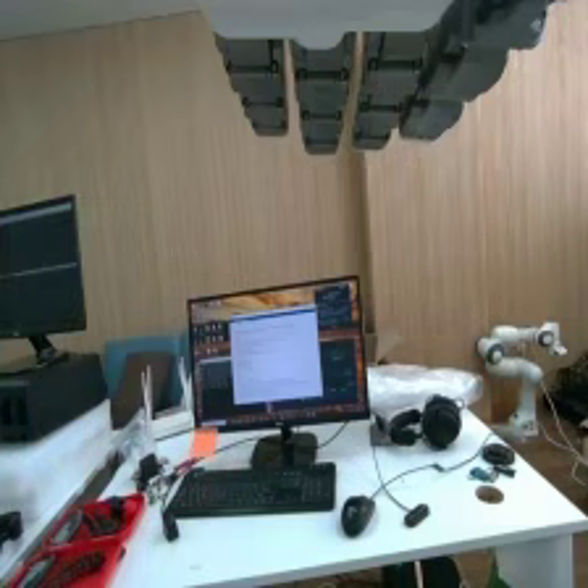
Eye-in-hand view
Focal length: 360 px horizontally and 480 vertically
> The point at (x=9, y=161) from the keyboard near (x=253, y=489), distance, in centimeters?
About 241 cm.
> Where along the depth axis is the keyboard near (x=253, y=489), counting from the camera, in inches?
37 in or so.
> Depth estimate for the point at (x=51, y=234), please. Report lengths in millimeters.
The point at (x=51, y=234) sits about 1112 mm away.
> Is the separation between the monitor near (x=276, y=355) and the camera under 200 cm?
yes
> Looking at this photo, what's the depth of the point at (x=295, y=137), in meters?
Looks like 2.39 m.
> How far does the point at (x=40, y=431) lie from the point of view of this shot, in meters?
Roughly 1.01 m.
